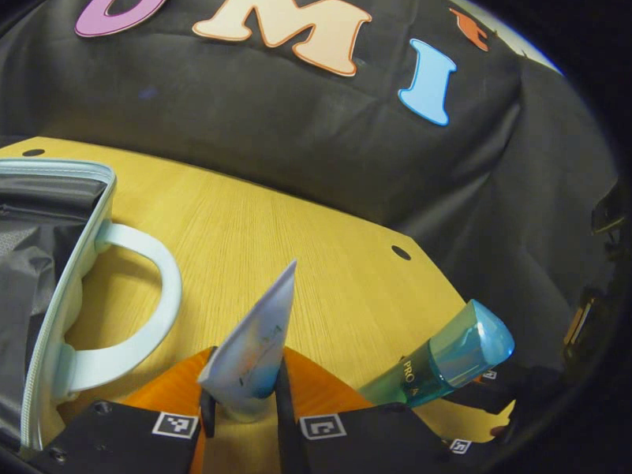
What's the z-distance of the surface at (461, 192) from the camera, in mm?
630

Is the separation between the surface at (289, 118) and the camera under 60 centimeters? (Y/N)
Y.

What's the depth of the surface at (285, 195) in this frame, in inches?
21.4

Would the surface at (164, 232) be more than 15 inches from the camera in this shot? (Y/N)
N.

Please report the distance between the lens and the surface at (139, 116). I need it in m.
0.370

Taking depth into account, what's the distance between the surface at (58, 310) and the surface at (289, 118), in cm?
49.4

